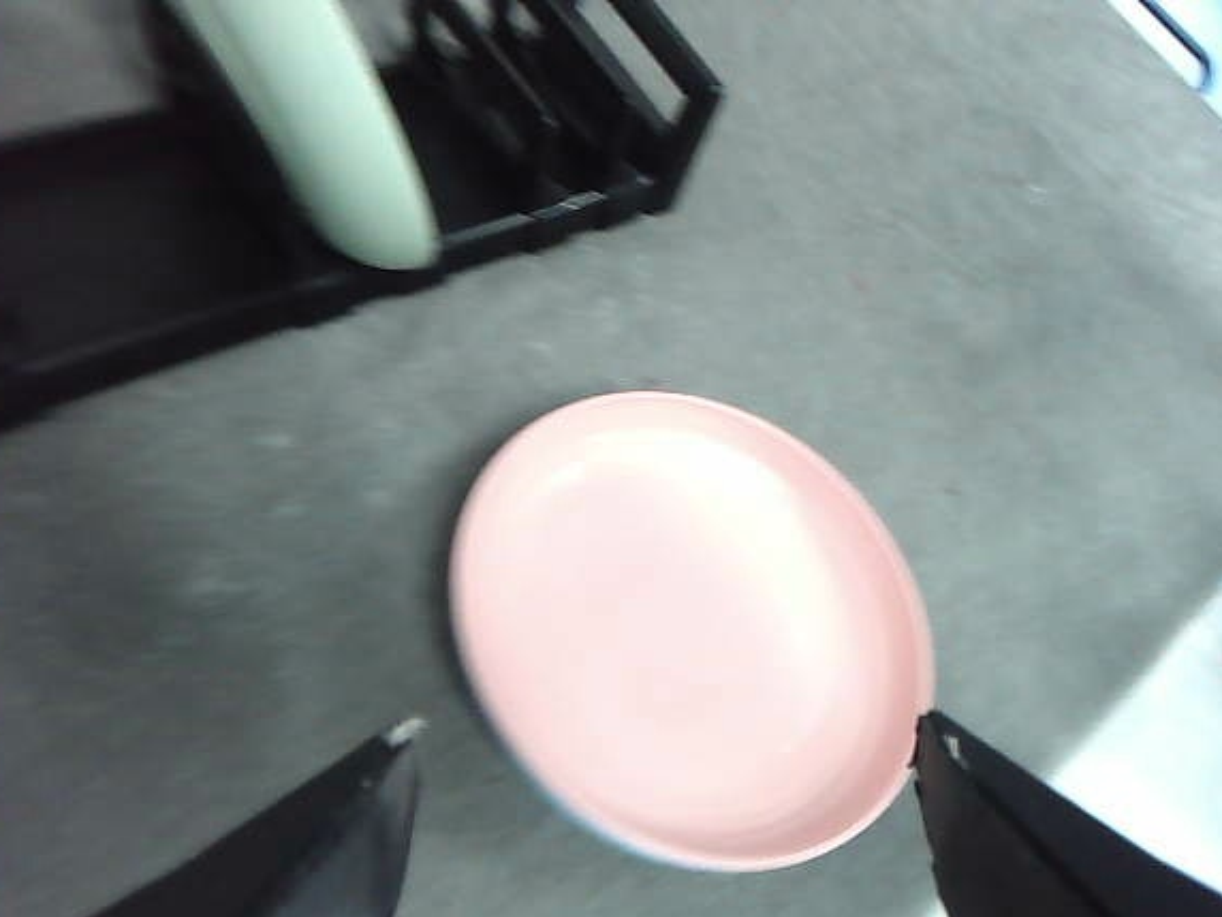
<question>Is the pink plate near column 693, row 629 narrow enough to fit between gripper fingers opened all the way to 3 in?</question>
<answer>no</answer>
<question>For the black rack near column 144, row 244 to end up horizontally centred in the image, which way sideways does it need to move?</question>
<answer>right</answer>
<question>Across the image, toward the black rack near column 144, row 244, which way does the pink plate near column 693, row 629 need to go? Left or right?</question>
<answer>left</answer>
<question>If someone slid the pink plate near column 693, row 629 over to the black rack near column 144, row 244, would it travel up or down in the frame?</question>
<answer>up</answer>
